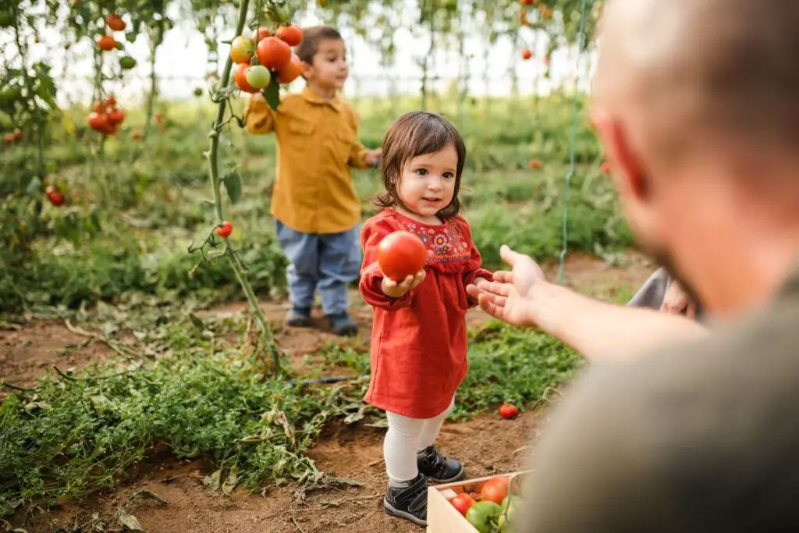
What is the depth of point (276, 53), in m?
2.71
